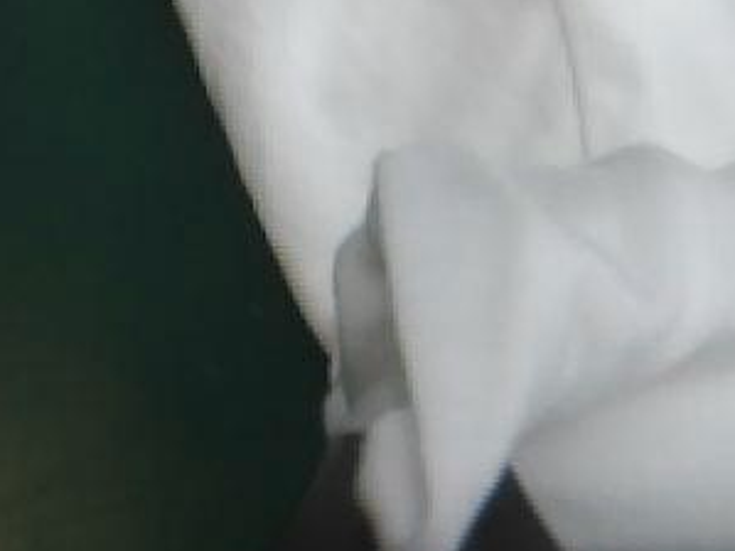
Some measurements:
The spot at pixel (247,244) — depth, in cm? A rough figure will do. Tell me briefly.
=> The z-distance from the camera to the spot at pixel (247,244) is 23 centimetres.
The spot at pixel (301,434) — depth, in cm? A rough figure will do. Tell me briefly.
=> The z-distance from the camera to the spot at pixel (301,434) is 23 centimetres.
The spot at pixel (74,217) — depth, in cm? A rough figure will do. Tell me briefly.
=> The z-distance from the camera to the spot at pixel (74,217) is 23 centimetres.
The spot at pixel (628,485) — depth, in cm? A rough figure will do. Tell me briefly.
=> The z-distance from the camera to the spot at pixel (628,485) is 20 centimetres.
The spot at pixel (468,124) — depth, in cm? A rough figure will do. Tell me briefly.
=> The z-distance from the camera to the spot at pixel (468,124) is 20 centimetres.
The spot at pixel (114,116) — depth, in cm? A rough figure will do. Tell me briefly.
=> The z-distance from the camera to the spot at pixel (114,116) is 23 centimetres.
